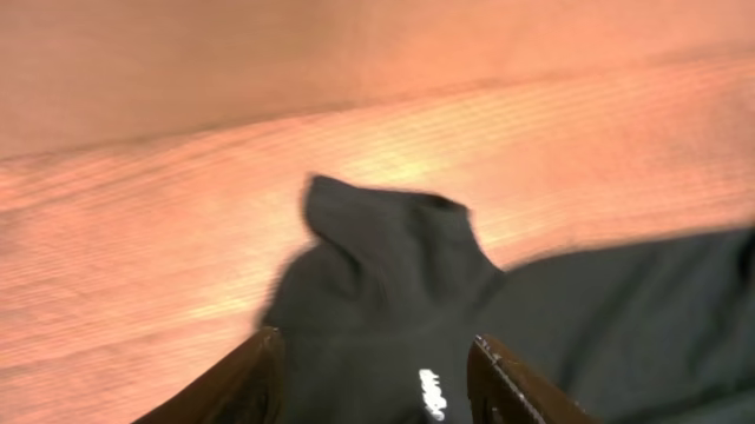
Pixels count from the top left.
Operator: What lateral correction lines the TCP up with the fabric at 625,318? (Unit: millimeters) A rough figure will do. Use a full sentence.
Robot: To line the gripper up with the fabric at 625,318, it needs to move 208 millimetres right.
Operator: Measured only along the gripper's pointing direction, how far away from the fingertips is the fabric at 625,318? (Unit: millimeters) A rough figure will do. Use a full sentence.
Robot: Along the gripper's pointing direction, the fabric at 625,318 lies ahead of the fingertips by 176 millimetres.
